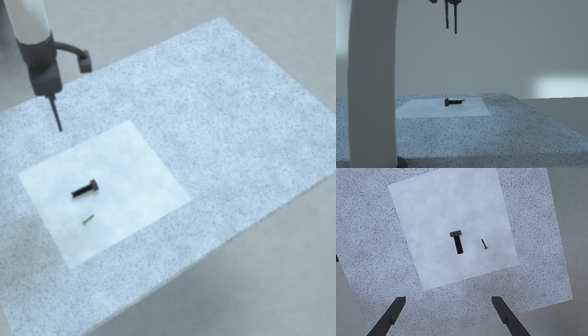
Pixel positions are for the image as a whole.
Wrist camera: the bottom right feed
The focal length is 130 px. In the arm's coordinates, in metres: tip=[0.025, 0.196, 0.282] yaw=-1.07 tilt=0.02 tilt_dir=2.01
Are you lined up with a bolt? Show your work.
Bolt: pixel (457, 241)
Spot straight below the gripper: (451, 245)
Offset right in the picture ≈ 0.018 m
Offset up in the picture ≈ 0.016 m
Picture right, in the arm's axes = (cos(yaw), sin(yaw)) = (cos(-1.07), sin(-1.07)) = (0.480, -0.877)
Picture up, in the arm's axes = (-sin(yaw), cos(yaw)) = (0.877, 0.480)
Move = offset right × picture right + offset up × picture up = 0.018 × (0.480, -0.877) + 0.016 × (0.877, 0.480) = (0.023, -0.008) m
Target = tip + move = (0.025, 0.196) + (0.023, -0.008) = (0.048, 0.188) m
Length of the move = √(0.023² + (-0.008)²) = 0.024 m
Lined up (within 0.02 m)? 0.024 ≥ 0.02, so no
